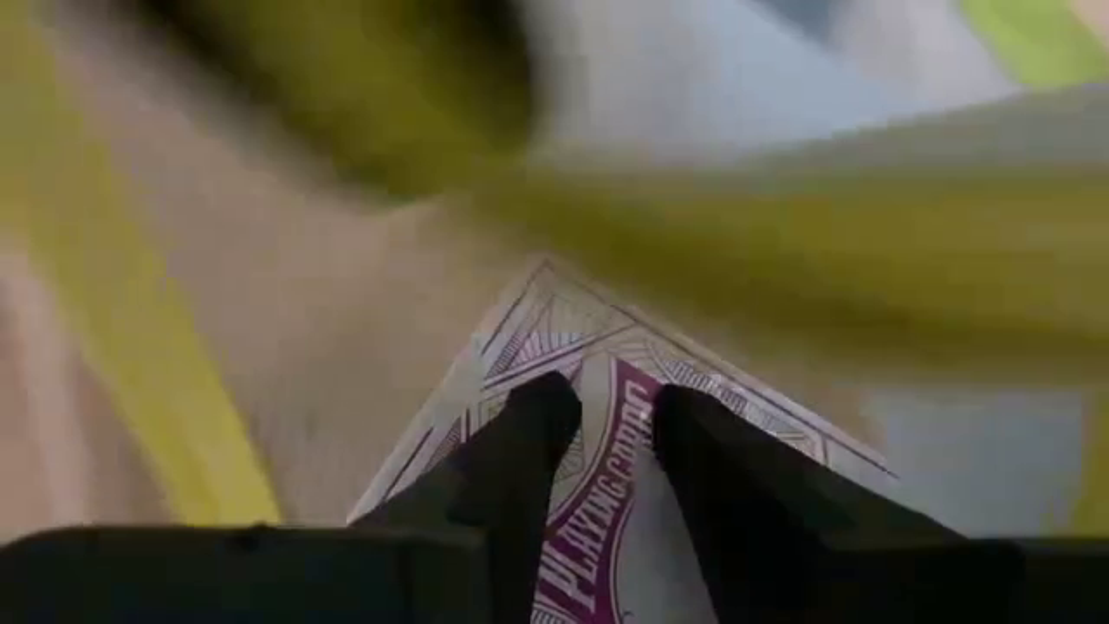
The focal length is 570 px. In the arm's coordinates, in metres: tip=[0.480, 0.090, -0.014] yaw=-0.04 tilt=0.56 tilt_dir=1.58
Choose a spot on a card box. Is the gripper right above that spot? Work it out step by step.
Card box: pixel (598, 371)
Where the gripper would land: (609, 410)
Offset right in the image ≈ -0.002 m
Offset up in the image ≈ 0.008 m
Image right, in the arm's axes = (cos(yaw), sin(yaw)) = (cos(-0.04), sin(-0.04)) = (0.999, -0.040)
Image up, in the arm's axes = (-sin(yaw), cos(yaw)) = (0.040, 0.999)
Move = offset right * image right + offset up * image up = -0.002 * (0.999, -0.040) + 0.008 * (0.040, 0.999) = (-0.002, 0.008) m
Target = tip + move = (0.480, 0.090) + (-0.002, 0.008) = (0.478, 0.098) m
Length of the move = sqrt((-0.002)^2 + 0.008^2) = 0.008 m
Lined up (within 0.02 m)? 0.008 < 0.02, so yes
